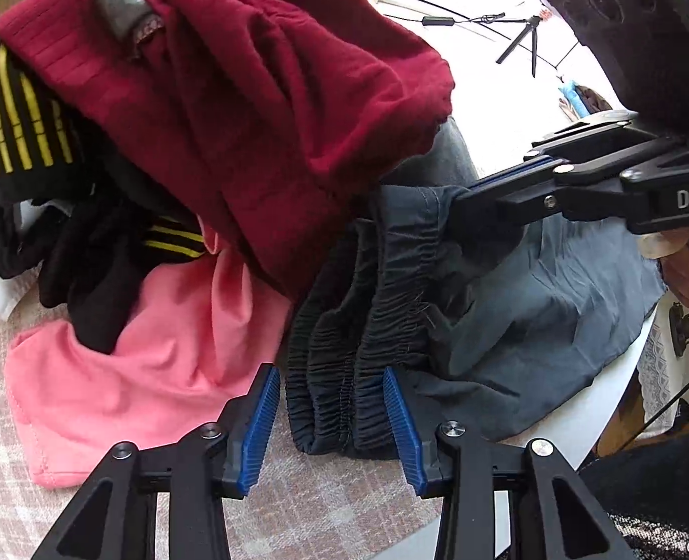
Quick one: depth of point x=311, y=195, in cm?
It's about 10.8 centimeters away.
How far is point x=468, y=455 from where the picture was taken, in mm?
I'd estimate 63 millimeters.
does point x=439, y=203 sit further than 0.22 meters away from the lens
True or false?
false
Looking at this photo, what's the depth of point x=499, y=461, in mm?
Approximately 64 millimeters.
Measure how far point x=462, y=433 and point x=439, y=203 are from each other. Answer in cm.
approx 7.7 centimeters
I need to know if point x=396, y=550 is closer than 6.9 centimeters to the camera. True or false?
false
